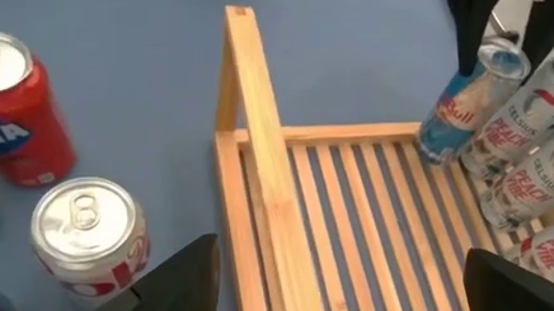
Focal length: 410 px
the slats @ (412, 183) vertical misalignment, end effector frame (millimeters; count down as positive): 95
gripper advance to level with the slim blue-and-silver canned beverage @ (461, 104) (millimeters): 287
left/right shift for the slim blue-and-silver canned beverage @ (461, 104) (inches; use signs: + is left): -4.8
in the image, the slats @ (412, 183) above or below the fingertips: above
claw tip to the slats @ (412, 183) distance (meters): 0.376
